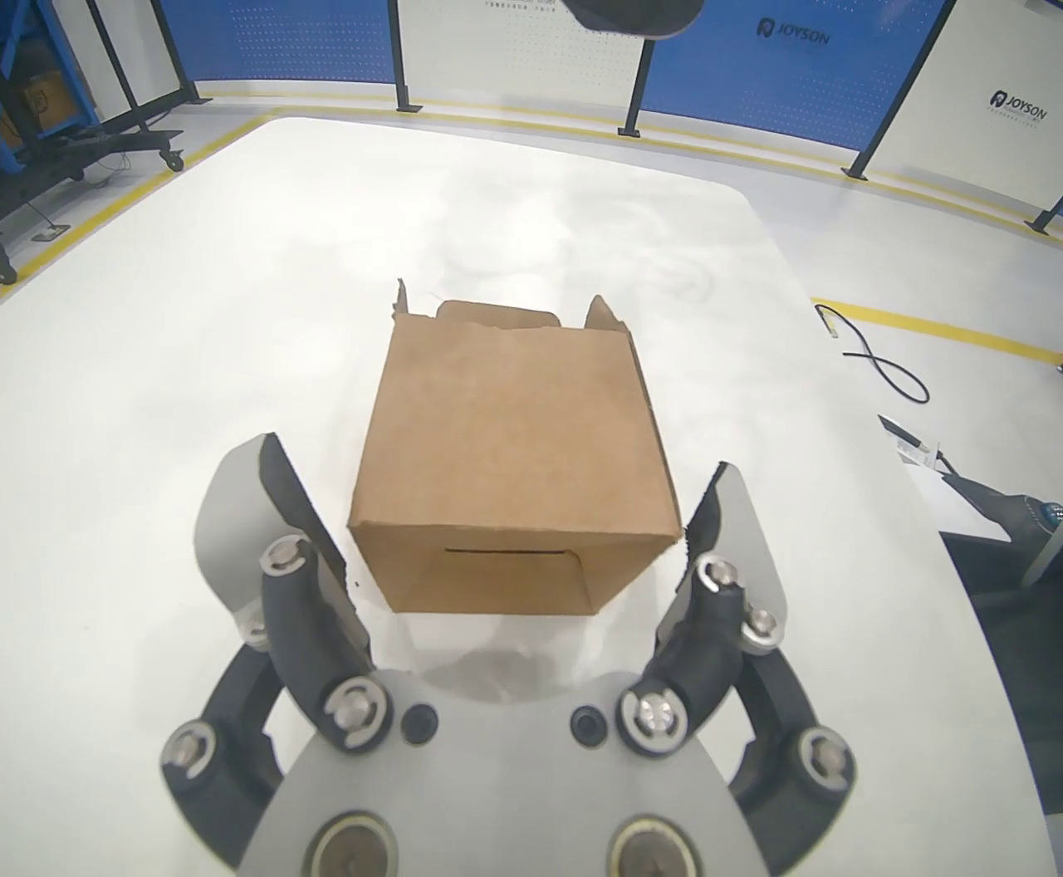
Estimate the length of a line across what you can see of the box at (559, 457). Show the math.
Actual size: about 7.8 cm
Endpoints: (364, 445), (666, 464)
Apparent size = sqrt((666 - 364)^2 + (464 - 445)^2) = 303 px
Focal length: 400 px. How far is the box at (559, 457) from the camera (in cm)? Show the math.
Distance from the camera = focal length * actual size / apparent size = 400 * 7.8 / 303 = 10.3 cm
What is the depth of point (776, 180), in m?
2.15
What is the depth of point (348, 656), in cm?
6.6
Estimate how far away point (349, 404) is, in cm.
21.3
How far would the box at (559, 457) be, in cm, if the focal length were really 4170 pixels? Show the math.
Distance from the camera = focal length * actual size / apparent size = 4170 * 7.8 / 303 = 107.3 cm
